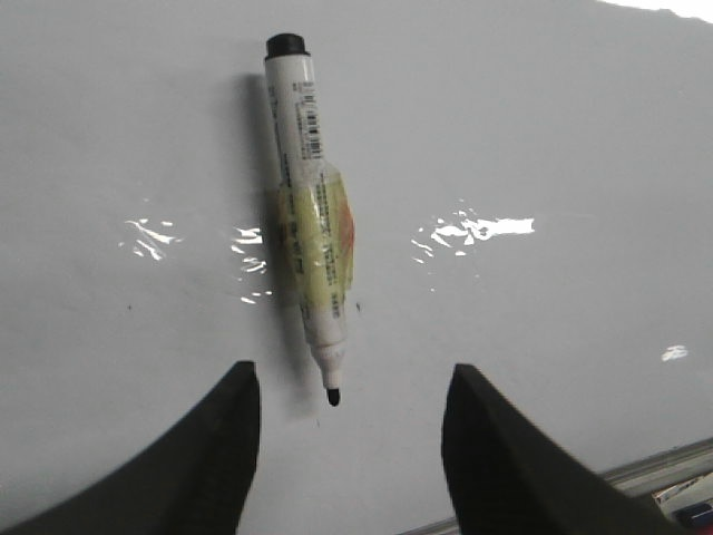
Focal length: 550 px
> Give the true size of the marker at [315, 216] along its longest axis. (in cm) Format: JSON
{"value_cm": 11.1}
> Tell me how far into the scene the marker at [315, 216] sits, measured from the camera. (in cm) Format: JSON
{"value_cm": 18.9}
